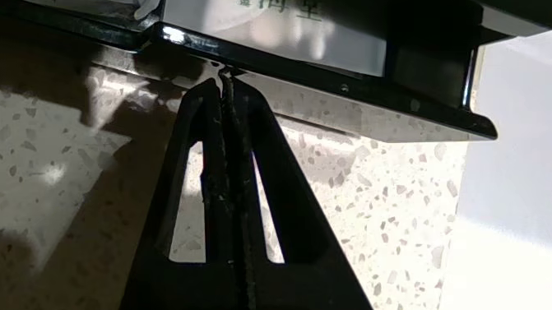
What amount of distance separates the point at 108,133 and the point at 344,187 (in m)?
0.080

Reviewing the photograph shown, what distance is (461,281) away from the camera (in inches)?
14.92

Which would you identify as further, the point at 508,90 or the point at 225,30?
the point at 508,90

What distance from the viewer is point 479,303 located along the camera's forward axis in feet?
1.254

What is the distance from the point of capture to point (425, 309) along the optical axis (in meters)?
0.198

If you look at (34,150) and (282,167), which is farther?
(34,150)

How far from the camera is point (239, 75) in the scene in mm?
126

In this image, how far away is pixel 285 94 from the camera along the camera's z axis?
0.137 metres

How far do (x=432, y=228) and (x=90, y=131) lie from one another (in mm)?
122

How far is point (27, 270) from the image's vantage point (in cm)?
14.4

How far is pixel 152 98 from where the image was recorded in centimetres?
15.9

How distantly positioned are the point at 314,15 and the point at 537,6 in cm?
5.0

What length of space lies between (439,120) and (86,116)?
9.5 cm

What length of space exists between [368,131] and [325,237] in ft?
0.250

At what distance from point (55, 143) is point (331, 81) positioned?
80 mm

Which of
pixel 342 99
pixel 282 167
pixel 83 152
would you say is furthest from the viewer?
pixel 83 152

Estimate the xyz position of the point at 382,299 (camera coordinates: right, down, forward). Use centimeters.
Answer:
(3.4, 4.8, 19.0)

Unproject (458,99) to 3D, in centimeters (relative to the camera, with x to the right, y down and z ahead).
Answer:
(4.5, -1.4, 14.5)

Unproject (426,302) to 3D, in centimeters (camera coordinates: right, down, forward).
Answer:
(5.0, 5.0, 19.8)

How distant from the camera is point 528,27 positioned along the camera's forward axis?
13.2 centimetres

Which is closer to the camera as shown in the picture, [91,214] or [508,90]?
[91,214]

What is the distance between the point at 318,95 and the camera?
0.132 metres

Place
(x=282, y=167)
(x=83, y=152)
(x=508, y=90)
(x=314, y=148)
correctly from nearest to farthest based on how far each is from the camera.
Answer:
1. (x=282, y=167)
2. (x=83, y=152)
3. (x=314, y=148)
4. (x=508, y=90)
